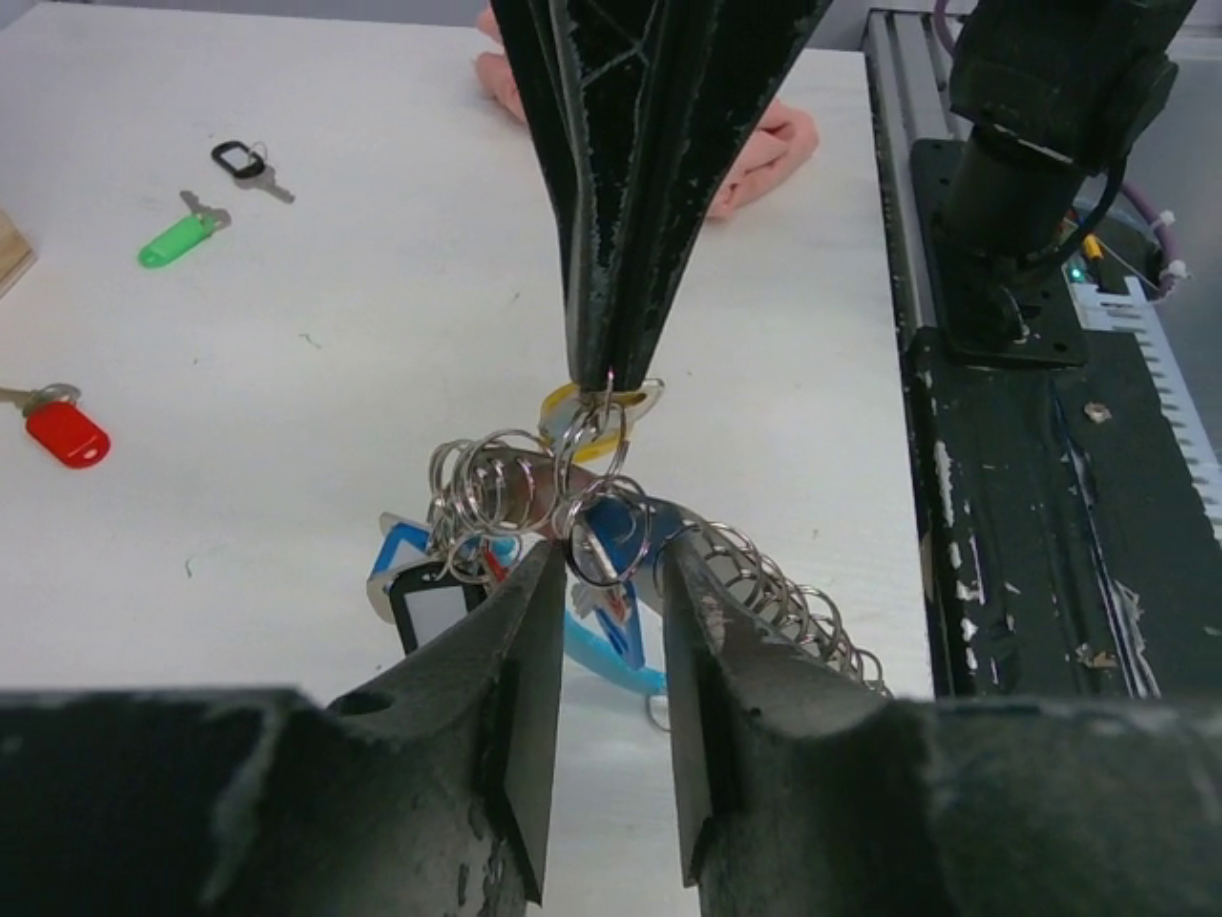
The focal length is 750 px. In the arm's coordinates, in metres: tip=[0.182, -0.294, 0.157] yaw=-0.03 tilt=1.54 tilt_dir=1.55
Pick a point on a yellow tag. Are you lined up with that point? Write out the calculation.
Yellow tag: at (562, 405)
Going straight down, the gripper lands at: (611, 556)
Error right in the image ≈ -0.007 m
Error up in the image ≈ 0.016 m
Image right, in the arm's axes = (cos(yaw), sin(yaw)) = (cos(-0.03), sin(-0.03)) = (1.000, -0.030)
Image up, in the arm's axes = (-sin(yaw), cos(yaw)) = (0.030, 1.000)
Move = error right × image right + error up × image up = -0.007 × (1.000, -0.030) + 0.016 × (0.030, 1.000) = (-0.007, 0.016) m
New position = tip + move = (0.182, -0.294) + (-0.007, 0.016) = (0.175, -0.278) m
Length of the move = √((-0.007)² + 0.016²) = 0.017 m
Lined up (within 0.02 m)? 0.017 < 0.02, so yes
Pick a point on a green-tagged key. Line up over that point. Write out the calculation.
Green-tagged key: at (205, 220)
Going straight down, the gripper lands at: (611, 556)
Error right in the image ≈ -0.254 m
Error up in the image ≈ 0.312 m
Image right, in the arm's axes = (cos(yaw), sin(yaw)) = (cos(-0.03), sin(-0.03)) = (1.000, -0.030)
Image up, in the arm's axes = (-sin(yaw), cos(yaw)) = (0.030, 1.000)
Move = error right × image right + error up × image up = -0.254 × (1.000, -0.030) + 0.312 × (0.030, 1.000) = (-0.245, 0.320) m
New position = tip + move = (0.182, -0.294) + (-0.245, 0.320) = (-0.063, 0.026) m
Length of the move = √((-0.245)² + 0.320²) = 0.403 m
Lined up before moving (within 0.02 m)? 0.403 ≥ 0.02, so no
